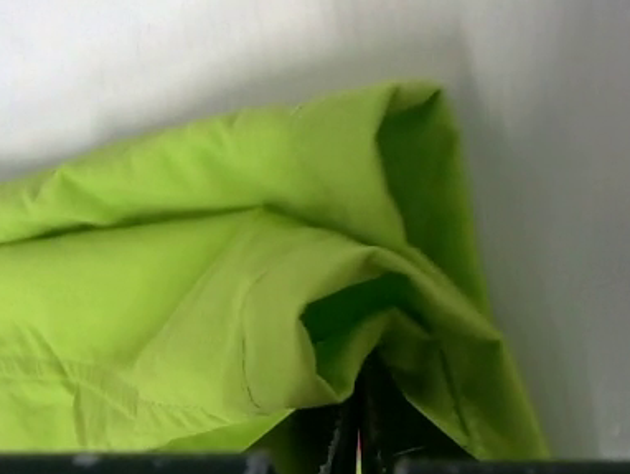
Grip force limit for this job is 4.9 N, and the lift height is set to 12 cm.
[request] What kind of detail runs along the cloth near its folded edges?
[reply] Thin lines of stitching run along it.
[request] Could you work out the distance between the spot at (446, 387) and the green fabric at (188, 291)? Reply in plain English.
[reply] Around 8.2cm, point to point.
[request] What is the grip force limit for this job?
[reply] 4.9 N
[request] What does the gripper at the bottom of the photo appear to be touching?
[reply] It appears to be touching or pinching a fold of bright green fabric.
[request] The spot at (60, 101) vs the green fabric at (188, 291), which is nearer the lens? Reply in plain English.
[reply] Should be the green fabric at (188, 291).
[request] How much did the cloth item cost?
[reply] The photo can't show that.
